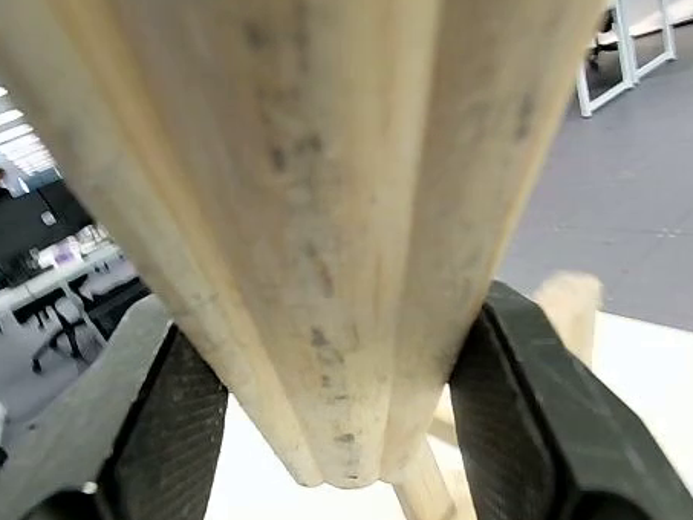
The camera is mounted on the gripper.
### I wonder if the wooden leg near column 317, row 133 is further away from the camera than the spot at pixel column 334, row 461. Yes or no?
No.

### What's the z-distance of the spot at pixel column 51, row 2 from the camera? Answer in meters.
0.035 m.

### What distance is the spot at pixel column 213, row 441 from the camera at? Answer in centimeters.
7.8 cm.

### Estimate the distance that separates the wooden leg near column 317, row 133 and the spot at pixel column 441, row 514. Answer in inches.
14.9 in.

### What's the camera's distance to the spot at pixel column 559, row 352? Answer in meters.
0.065 m.

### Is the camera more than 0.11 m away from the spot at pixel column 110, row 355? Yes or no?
No.

